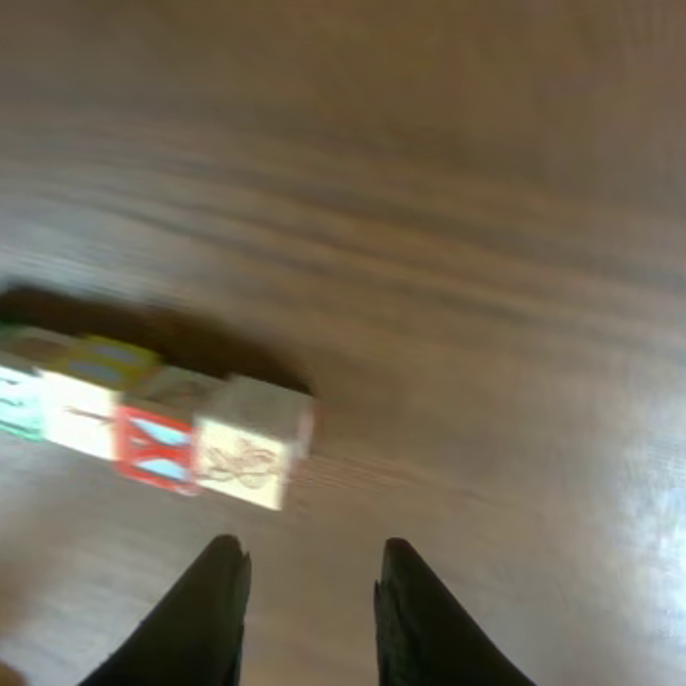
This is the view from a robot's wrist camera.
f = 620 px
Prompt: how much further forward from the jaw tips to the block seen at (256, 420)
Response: 99 mm

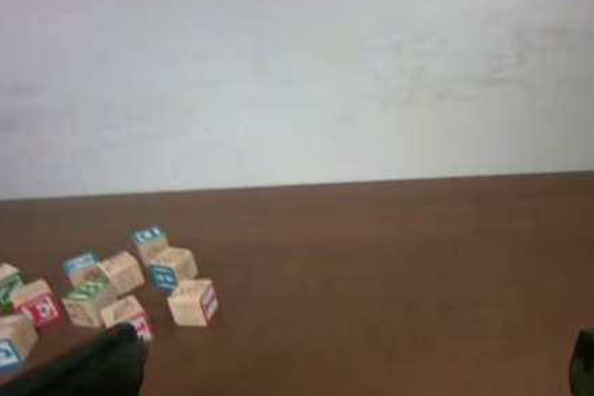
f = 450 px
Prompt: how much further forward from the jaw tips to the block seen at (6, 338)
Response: 209 mm

